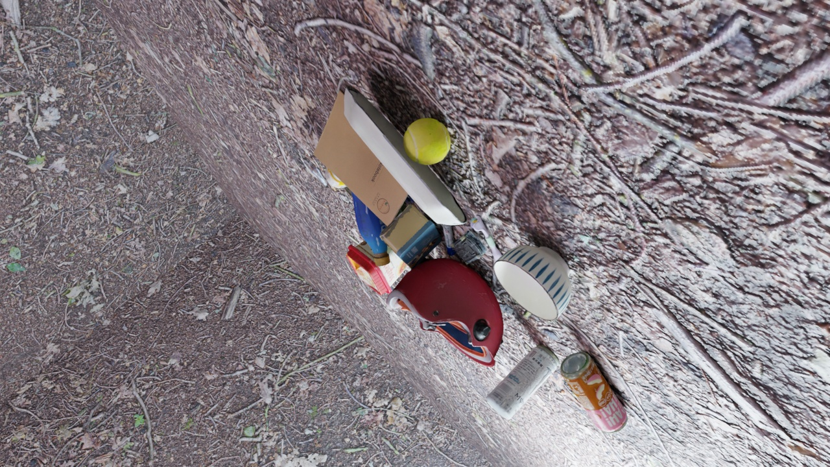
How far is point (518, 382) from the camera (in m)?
1.09
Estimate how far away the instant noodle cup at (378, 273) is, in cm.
134.1
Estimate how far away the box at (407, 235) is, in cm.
108.5
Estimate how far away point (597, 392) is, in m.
0.98
